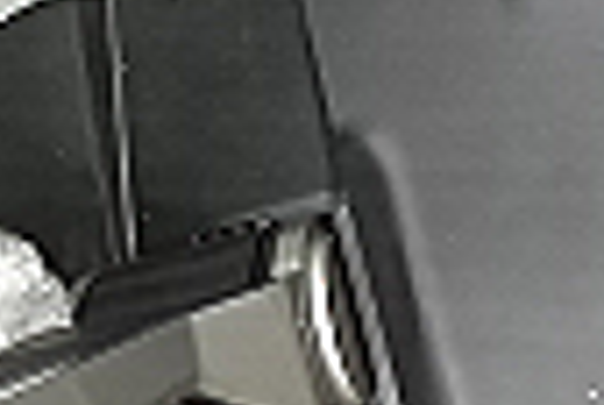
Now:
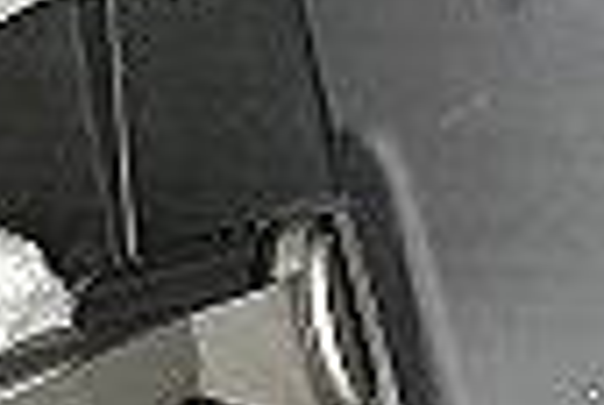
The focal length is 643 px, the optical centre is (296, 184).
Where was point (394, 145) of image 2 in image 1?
[393, 145]
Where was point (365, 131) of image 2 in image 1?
[365, 131]
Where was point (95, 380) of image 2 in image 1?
[94, 379]
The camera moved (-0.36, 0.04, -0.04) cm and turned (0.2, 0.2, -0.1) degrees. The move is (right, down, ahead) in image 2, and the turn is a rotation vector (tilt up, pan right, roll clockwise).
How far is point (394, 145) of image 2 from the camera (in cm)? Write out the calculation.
Match in image 1: (393, 145)
Lens distortion: small
Corrected for the turn = (393, 145) rotated by (-0.2, -0.2, 0.1) degrees = (391, 147)
Parallax in x = 391 - 394 = -3 px, too small to triangulate
Depth: about 40.4 cm
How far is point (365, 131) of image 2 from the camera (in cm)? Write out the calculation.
Match in image 1: (365, 131)
Lens distortion: small
Corrected for the turn = (365, 131) rotated by (-0.2, -0.2, 0.1) degrees = (363, 133)
Parallax in x = 363 - 365 = -2 px, too small to triangulate
Depth: about 41.3 cm
